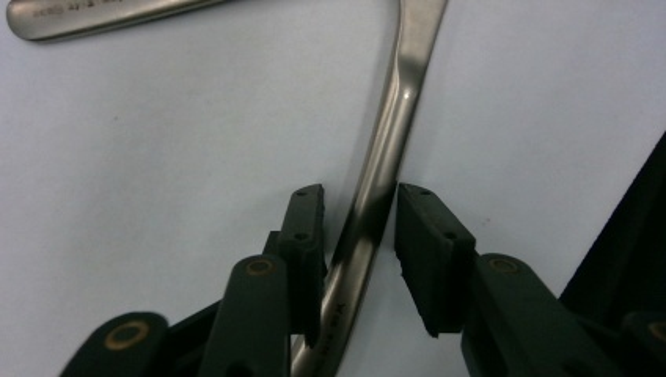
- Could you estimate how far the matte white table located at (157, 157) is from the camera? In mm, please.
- 106 mm
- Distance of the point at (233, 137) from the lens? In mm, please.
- 105 mm
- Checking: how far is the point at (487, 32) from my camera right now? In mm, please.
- 102 mm
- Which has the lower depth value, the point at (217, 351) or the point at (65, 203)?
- the point at (217, 351)
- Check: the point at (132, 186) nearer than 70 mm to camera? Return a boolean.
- false
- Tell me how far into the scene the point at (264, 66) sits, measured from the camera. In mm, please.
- 102 mm
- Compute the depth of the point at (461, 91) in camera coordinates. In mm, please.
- 104 mm
